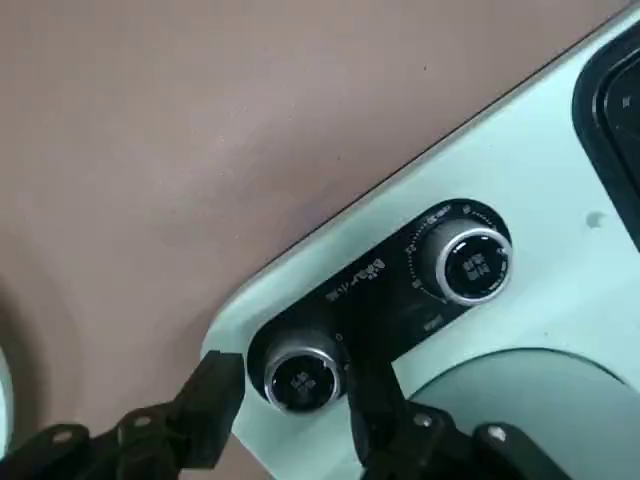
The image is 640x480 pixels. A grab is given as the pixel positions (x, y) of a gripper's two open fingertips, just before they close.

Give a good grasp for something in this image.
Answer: [[420, 313], [492, 201]]

